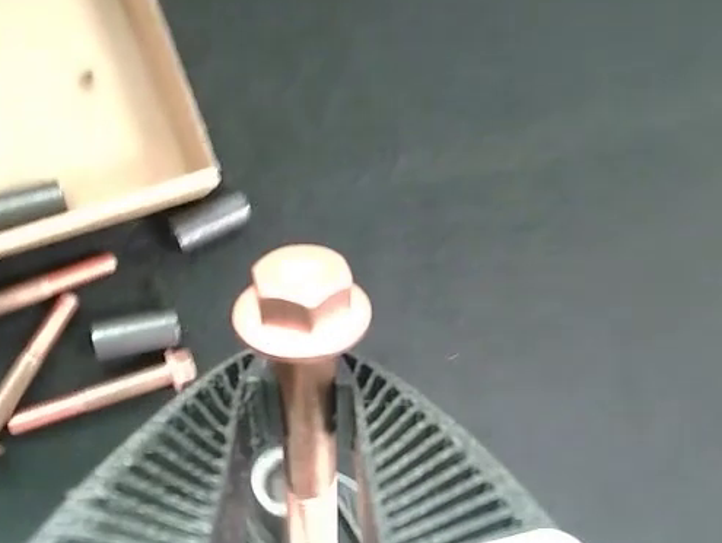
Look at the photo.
Give me the depth of the point at <78, 142>.
=> 29.4 centimeters.
Which one's further back, the box seen at <180, 107> or the worktop seen at <563, 152>?
=> The worktop.
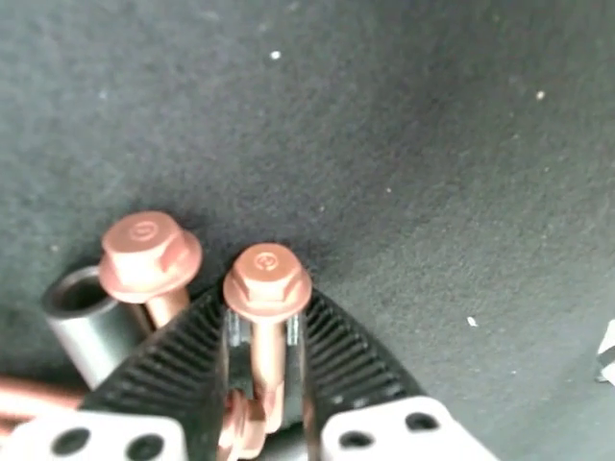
Give me the depth of the dark metal sleeve seen at <82, 316>.
=> 10.8 centimeters.
Which one's further back, the point at <480, 235> or the point at <153, 274>?
=> The point at <480, 235>.
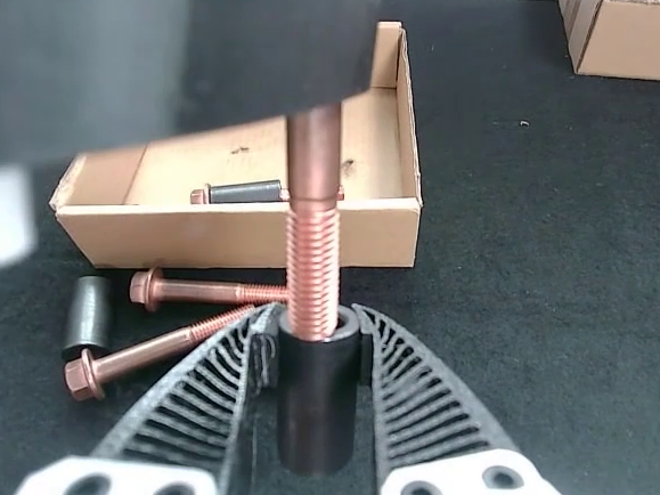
Give me the depth of the loose black sleeve seen at <87, 314>.
=> 22.3 centimeters.
Which one's further back, the upright black sleeve seen at <318, 405> or the point at <90, 186>?
=> The point at <90, 186>.
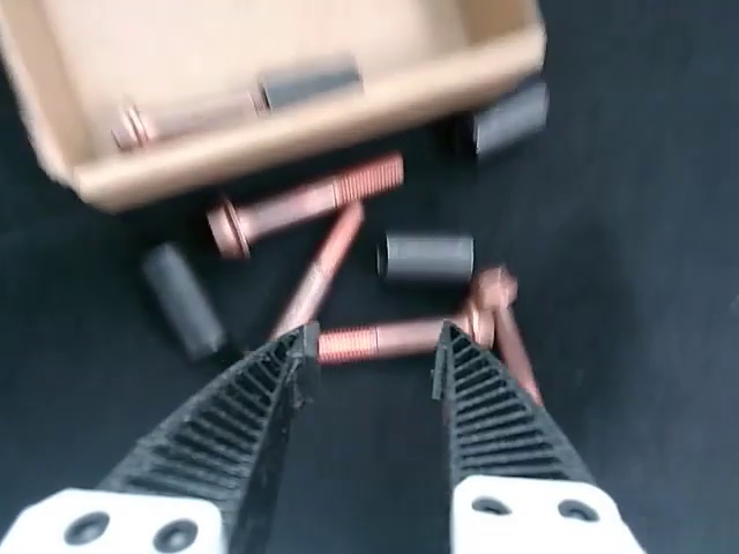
Give me the depth of the copper bolt seen at <392, 337>.
=> 19.3 centimeters.
Which one's further back, the sleeve seen at <310, 83> or the point at <636, 80>?
=> The point at <636, 80>.
